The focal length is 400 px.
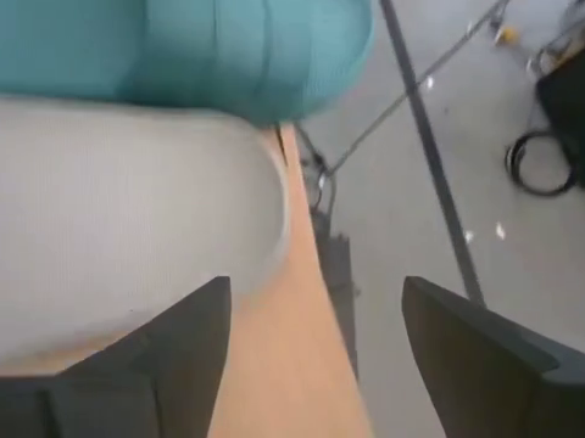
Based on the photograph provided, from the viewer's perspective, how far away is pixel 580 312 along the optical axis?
1561mm

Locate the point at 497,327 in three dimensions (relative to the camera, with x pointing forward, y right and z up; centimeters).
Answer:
(7.5, 3.9, -2.1)

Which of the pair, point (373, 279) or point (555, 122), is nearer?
point (373, 279)

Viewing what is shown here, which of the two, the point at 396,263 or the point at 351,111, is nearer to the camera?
the point at 396,263

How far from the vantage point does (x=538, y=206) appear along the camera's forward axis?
1689 mm

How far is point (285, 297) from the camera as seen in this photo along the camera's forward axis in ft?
0.567

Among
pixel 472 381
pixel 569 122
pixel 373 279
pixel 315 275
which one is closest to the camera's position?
pixel 472 381

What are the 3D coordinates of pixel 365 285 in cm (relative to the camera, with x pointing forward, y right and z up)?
(127.0, 23.1, -21.2)

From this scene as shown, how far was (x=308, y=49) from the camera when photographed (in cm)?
17.8

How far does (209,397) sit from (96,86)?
0.404 ft

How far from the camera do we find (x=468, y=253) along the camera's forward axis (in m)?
1.463

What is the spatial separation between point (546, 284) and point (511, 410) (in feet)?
5.836

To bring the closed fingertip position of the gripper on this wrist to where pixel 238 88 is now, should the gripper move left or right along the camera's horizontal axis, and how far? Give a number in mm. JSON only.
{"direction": "left", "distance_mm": 31}

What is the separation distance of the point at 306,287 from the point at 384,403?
3.768ft

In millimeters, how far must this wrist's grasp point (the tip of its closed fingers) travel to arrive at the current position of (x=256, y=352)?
67

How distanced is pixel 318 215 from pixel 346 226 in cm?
10.4

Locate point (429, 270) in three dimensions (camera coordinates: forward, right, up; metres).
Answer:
(1.378, 0.475, -0.179)

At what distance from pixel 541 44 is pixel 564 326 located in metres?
1.562

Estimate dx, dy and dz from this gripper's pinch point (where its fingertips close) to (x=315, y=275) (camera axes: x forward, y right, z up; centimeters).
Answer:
(7.2, 0.1, -0.7)

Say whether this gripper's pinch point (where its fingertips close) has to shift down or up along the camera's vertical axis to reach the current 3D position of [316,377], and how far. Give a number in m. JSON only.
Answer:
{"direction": "down", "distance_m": 0.048}

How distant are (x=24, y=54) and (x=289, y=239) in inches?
4.88

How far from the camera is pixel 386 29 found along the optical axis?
5.778ft

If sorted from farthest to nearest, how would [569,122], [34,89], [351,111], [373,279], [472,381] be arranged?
[569,122] → [351,111] → [373,279] → [34,89] → [472,381]

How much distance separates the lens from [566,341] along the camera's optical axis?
1484mm

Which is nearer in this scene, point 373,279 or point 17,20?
point 17,20

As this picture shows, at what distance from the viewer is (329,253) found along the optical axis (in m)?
0.717

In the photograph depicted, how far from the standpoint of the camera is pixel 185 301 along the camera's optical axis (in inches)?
3.44
